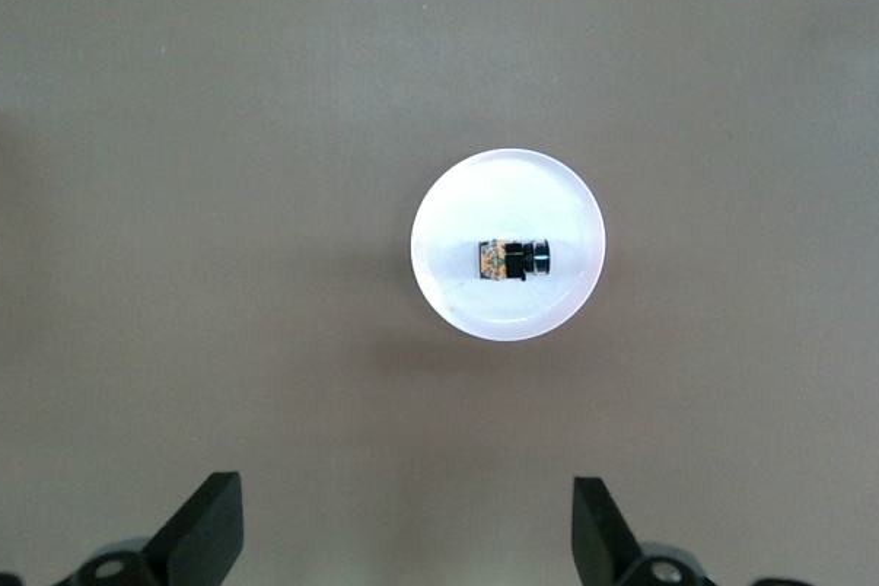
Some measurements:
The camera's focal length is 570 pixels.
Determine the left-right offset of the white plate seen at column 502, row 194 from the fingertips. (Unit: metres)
My estimate is 0.06 metres right.

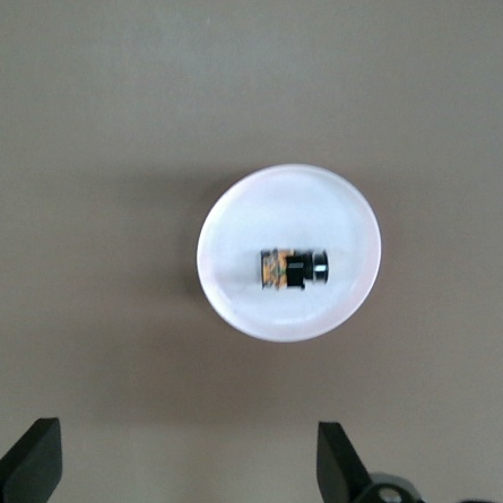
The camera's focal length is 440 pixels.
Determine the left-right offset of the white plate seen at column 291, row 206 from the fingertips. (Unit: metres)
My estimate is 0.08 metres right.

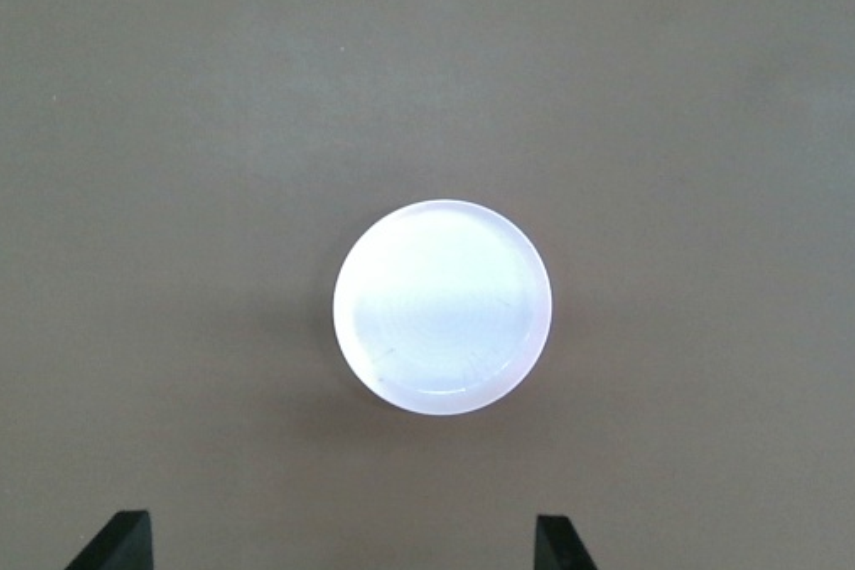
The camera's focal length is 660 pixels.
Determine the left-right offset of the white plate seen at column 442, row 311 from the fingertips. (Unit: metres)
My estimate is 0.06 metres right.

